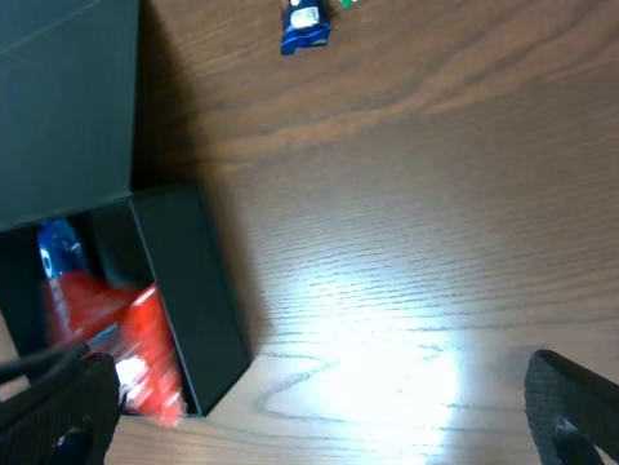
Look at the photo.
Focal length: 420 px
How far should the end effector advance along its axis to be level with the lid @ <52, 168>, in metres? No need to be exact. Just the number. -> 0.25
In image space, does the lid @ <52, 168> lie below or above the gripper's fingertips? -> Above
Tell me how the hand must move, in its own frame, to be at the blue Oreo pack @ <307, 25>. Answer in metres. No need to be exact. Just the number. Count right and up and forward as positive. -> [-0.01, 0.08, 0.24]
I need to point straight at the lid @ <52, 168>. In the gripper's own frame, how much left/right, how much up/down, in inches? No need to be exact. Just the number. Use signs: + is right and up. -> [-8, -1]
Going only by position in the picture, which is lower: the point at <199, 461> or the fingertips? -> The point at <199, 461>
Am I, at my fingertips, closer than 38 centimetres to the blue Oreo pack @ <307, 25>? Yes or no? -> Yes
